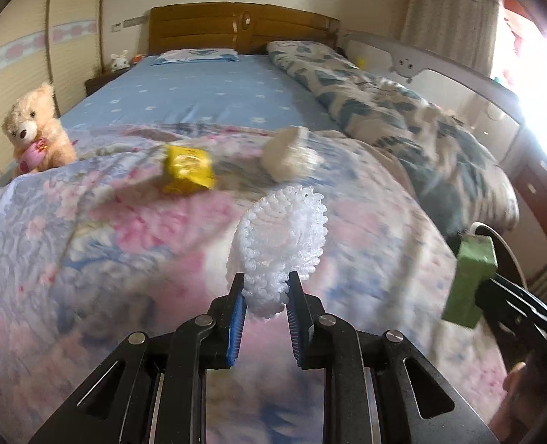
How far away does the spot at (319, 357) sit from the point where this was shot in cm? 6.4
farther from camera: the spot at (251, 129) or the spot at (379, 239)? spot at (251, 129)
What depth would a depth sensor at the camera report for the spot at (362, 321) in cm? 16.4
